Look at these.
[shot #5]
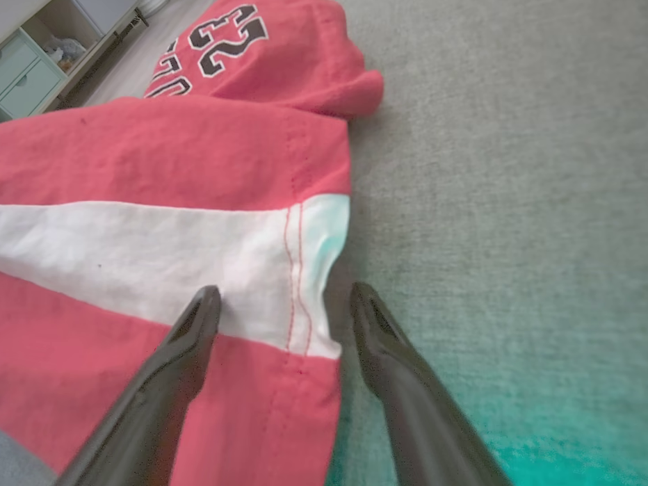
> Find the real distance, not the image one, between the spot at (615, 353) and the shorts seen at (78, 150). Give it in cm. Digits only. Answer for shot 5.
16.9
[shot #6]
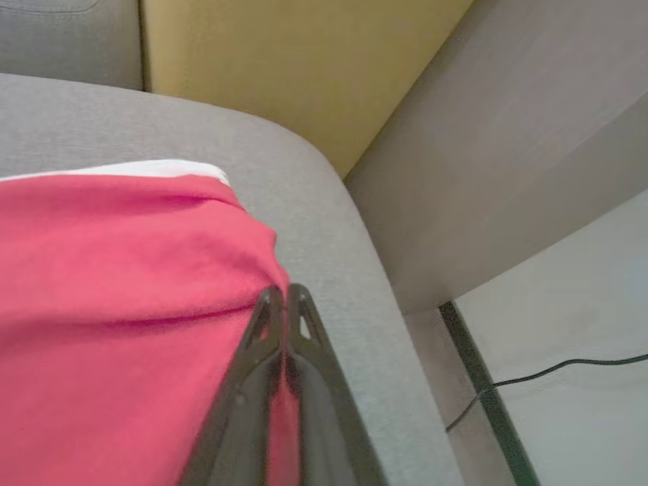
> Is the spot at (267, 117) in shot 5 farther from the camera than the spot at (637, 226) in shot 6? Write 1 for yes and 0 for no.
0
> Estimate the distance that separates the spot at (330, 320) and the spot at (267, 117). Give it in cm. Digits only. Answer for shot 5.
6.8
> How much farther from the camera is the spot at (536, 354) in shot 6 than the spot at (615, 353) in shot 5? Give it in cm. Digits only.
53.4
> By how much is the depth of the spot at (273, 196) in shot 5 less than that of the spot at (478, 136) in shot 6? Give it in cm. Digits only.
32.5
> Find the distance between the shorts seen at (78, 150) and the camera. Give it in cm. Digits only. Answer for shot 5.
11.8
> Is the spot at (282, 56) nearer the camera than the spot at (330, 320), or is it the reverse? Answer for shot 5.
spot at (330, 320)
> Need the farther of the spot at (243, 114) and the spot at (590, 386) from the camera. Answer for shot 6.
spot at (590, 386)
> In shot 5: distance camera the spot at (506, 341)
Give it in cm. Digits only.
8.5
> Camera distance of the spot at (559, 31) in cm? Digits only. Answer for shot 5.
13.6
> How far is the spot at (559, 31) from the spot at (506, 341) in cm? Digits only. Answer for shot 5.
12.0
